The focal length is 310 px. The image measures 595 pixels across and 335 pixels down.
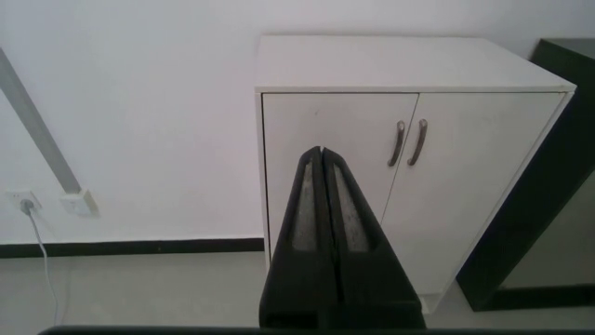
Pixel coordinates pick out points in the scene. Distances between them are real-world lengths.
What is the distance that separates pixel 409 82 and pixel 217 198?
744 mm

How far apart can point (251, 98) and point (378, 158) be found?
1.236 feet

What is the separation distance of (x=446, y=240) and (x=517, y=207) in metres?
0.247

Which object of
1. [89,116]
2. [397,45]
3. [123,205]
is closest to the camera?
[397,45]

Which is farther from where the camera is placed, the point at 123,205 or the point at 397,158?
the point at 123,205

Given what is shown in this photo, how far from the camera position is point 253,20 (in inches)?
27.83

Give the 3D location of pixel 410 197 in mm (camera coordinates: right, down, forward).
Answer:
(250, 56, 673)

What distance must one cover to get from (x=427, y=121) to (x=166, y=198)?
0.843 metres

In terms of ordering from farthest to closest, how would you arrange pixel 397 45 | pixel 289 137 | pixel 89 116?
pixel 89 116, pixel 397 45, pixel 289 137

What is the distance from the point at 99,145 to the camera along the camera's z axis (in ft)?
2.897

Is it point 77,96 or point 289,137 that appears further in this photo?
point 77,96

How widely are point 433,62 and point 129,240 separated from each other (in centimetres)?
114.7

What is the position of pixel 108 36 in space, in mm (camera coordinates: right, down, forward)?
(-438, -314, 707)

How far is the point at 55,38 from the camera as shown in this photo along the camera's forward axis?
70.3 cm

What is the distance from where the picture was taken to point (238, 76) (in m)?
0.783

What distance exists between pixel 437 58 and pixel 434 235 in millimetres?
426

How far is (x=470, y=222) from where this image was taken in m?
0.746

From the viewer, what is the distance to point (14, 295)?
1070 millimetres

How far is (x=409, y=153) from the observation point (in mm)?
592

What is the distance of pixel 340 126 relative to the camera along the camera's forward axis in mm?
536

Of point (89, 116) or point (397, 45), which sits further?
point (89, 116)

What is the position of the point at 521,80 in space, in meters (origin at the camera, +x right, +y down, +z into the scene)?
(0.392, -0.160, 0.532)

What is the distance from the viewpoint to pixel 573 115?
2.264 ft
